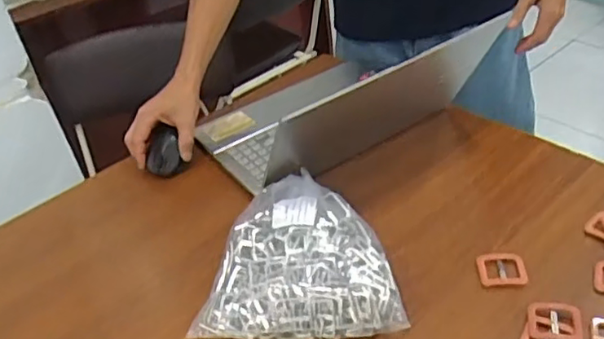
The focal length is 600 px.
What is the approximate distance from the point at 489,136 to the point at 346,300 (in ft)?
1.30

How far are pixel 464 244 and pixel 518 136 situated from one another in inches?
9.92

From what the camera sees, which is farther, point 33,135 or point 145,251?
point 33,135

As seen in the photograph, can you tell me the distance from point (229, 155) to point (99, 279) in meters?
0.27

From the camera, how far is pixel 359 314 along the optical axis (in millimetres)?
634

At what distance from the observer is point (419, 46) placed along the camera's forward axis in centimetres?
105.9

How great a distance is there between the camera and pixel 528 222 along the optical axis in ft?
2.45

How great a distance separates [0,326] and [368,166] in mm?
507

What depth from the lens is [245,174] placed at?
34.40 inches

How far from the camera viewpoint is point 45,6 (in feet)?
4.98

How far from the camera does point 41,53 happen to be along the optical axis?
1.96 meters

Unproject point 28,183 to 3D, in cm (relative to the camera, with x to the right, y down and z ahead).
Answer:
(-53.3, 2.8, 117.9)

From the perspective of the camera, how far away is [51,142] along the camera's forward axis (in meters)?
1.18

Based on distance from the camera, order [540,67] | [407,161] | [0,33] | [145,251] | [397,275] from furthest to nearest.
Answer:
[540,67] > [0,33] > [407,161] > [145,251] > [397,275]

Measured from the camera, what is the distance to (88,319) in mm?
706

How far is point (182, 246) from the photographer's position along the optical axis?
786 millimetres

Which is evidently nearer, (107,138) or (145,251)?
(145,251)

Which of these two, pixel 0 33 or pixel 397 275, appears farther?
pixel 0 33

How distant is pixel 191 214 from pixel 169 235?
0.04 m

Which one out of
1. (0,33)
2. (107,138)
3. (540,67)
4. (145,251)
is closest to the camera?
(145,251)

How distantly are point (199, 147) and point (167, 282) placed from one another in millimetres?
262

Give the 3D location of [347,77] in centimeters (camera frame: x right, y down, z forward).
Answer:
(8.1, -16.3, 107.0)

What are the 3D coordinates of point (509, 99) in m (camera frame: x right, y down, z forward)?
(0.404, -0.137, 1.167)
